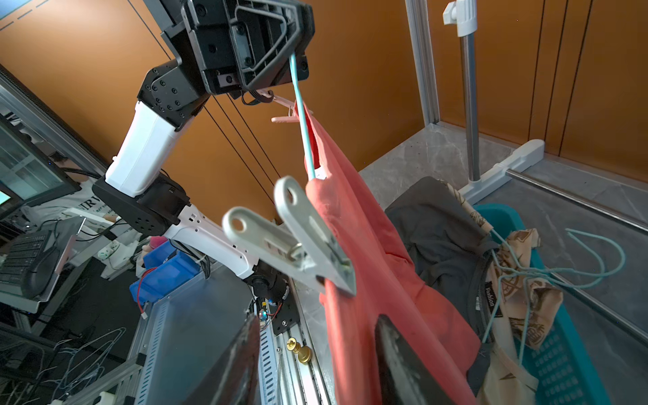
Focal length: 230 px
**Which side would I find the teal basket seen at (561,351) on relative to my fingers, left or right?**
right

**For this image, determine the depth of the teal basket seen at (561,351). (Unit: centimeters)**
28

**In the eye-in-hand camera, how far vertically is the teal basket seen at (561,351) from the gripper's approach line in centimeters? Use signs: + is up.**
-20

